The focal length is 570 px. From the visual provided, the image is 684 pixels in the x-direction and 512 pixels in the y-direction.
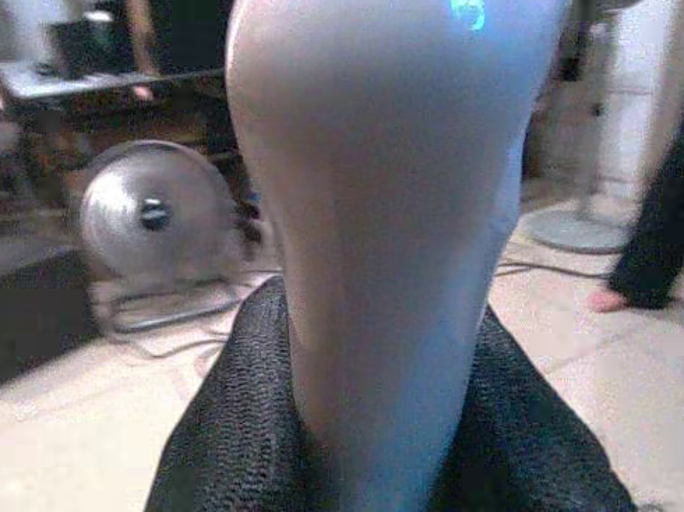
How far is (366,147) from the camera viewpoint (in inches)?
2.45

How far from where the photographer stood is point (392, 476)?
6.3cm

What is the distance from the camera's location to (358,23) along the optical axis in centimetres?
5.8

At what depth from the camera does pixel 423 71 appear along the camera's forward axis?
5.9cm

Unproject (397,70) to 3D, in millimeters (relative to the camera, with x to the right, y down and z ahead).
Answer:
(6, -19, 58)

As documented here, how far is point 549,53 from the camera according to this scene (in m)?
0.066

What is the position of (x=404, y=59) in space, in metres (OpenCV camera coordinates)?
(0.006, -0.020, 0.058)

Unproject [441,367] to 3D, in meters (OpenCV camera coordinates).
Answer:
(0.010, 0.011, 0.057)

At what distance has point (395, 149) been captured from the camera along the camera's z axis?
62mm

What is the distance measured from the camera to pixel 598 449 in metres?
0.064

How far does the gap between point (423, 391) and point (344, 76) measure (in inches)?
1.31

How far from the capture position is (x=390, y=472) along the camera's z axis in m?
0.062

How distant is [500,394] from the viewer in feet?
0.216

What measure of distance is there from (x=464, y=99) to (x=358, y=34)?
0.51 inches
